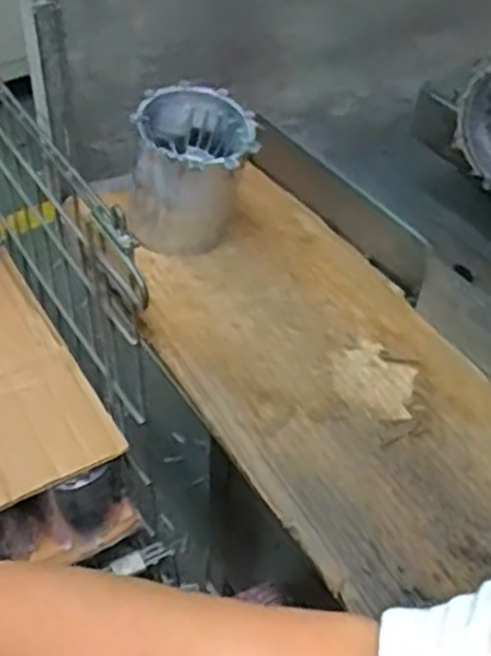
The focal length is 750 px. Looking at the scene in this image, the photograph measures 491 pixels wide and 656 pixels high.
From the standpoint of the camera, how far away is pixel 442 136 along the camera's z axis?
594 millimetres

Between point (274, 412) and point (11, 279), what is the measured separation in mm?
431

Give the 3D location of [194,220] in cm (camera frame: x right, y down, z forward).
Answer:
(-4.3, -9.0, 62.8)

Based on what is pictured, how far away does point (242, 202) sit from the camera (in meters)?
0.705

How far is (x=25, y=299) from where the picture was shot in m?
0.821

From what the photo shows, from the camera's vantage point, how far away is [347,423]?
0.532 meters

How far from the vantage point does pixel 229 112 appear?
0.625 metres

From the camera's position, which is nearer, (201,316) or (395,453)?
(395,453)

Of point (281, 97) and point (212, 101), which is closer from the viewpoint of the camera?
point (212, 101)

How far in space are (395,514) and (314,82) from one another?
1.706 ft

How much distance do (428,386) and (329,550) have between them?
0.154 m

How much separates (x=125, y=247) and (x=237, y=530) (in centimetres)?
54.9

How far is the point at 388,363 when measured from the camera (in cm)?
57.2

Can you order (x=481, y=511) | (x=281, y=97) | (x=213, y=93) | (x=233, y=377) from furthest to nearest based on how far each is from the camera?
1. (x=281, y=97)
2. (x=213, y=93)
3. (x=233, y=377)
4. (x=481, y=511)

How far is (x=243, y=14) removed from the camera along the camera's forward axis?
0.712 meters

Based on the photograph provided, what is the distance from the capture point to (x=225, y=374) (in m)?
0.558

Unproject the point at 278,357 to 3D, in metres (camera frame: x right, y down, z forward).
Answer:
(0.025, 0.023, 0.570)

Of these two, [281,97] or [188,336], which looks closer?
[188,336]

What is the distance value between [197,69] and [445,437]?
1.413 ft

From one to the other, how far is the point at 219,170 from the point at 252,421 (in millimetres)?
195

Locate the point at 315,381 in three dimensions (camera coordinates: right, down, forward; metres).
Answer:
(0.052, 0.039, 0.556)

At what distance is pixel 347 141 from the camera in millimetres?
730

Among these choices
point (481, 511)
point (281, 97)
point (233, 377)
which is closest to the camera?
point (481, 511)
